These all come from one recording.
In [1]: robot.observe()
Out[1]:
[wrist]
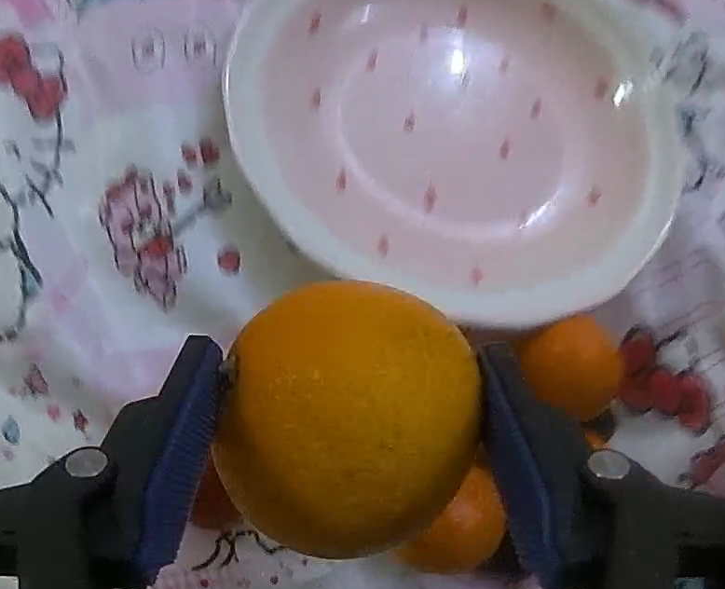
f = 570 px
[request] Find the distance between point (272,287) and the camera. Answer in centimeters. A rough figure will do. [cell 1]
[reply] Approx. 21 cm.
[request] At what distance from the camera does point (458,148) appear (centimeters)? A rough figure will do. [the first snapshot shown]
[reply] Approx. 24 cm.
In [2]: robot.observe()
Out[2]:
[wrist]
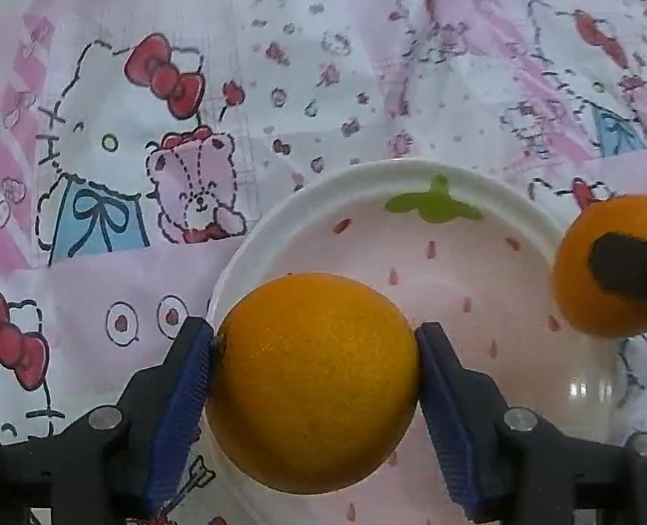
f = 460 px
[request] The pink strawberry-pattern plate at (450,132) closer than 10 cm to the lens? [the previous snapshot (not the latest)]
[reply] No.
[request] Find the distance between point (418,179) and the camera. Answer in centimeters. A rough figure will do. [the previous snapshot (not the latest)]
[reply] Approx. 23 cm.
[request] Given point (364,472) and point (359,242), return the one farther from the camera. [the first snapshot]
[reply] Point (359,242).
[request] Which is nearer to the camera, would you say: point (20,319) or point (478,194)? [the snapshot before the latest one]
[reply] Point (20,319).
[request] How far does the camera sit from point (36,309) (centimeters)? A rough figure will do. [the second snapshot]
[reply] Approx. 18 cm.
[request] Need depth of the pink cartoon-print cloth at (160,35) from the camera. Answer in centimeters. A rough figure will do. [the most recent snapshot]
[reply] Approx. 22 cm.
